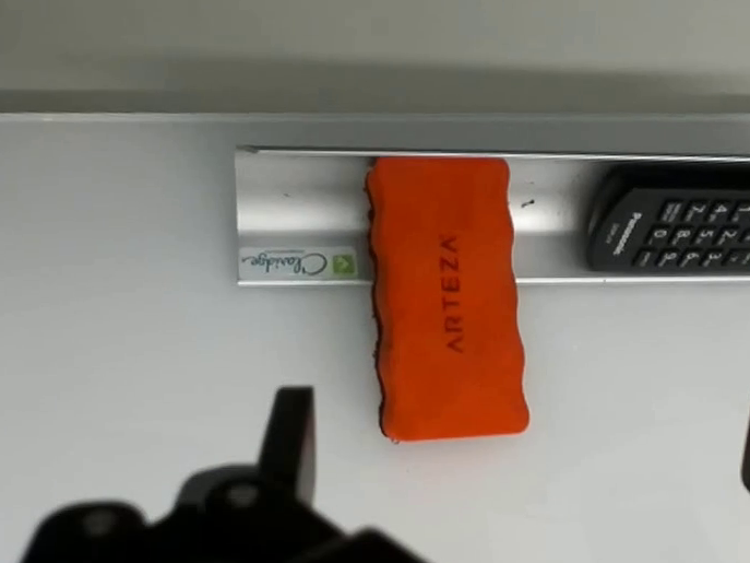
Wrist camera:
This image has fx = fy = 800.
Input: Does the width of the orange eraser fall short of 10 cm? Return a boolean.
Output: True
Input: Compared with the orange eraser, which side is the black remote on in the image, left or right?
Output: Right.
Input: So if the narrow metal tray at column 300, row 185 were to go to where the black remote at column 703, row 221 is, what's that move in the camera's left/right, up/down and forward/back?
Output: 17.0 cm right, 1.5 cm down, 0.3 cm forward.
